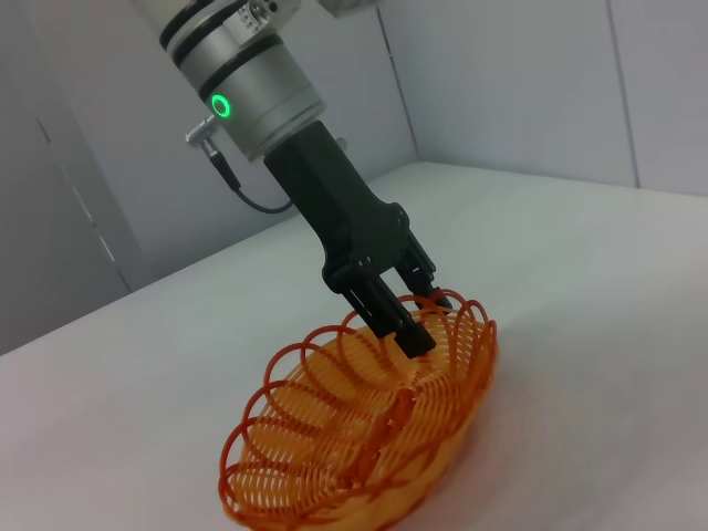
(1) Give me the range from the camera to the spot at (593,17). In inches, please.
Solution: Roughly 24.0 in.
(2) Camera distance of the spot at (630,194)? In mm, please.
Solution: Roughly 660 mm.
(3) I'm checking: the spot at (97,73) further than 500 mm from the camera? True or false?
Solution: True.
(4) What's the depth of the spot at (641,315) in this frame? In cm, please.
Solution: Roughly 47.8 cm.
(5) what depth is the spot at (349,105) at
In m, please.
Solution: Roughly 1.003 m.
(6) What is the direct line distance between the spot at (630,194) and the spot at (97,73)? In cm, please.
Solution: Roughly 68.4 cm.
